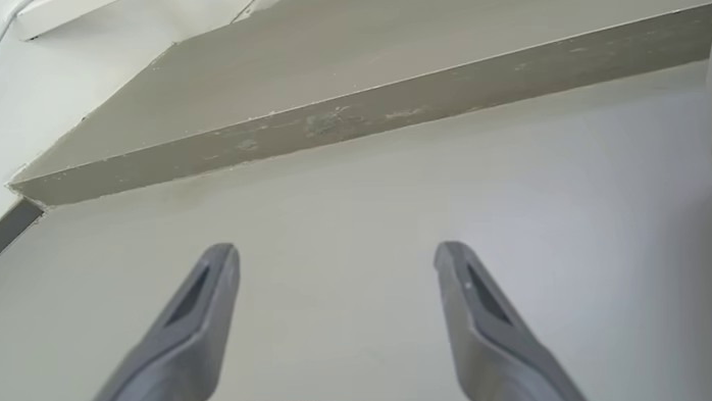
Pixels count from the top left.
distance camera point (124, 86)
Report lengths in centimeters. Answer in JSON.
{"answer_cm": 83.8}

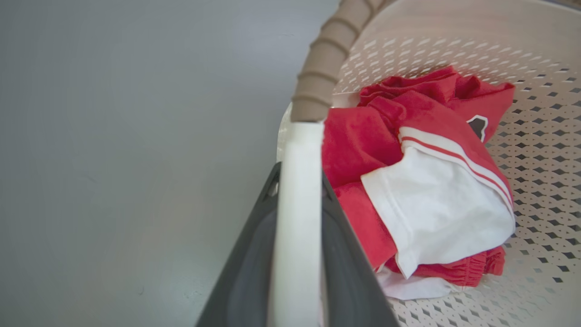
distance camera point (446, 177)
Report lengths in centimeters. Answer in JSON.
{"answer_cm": 16.7}

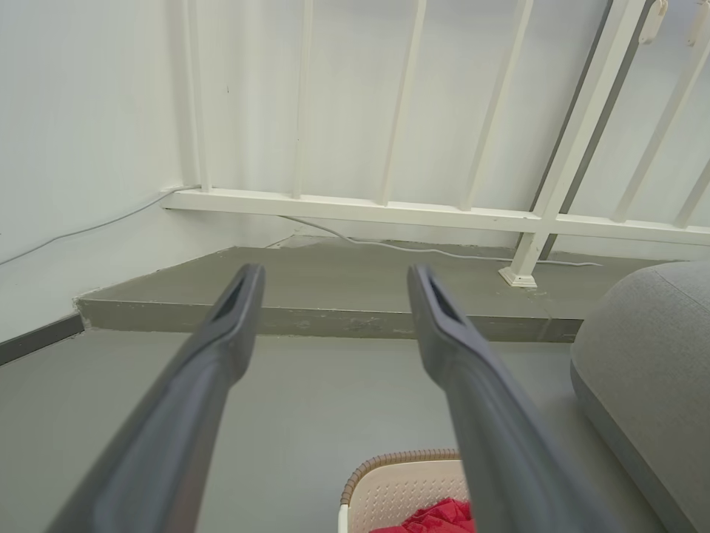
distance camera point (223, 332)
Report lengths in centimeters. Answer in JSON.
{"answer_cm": 8.4}

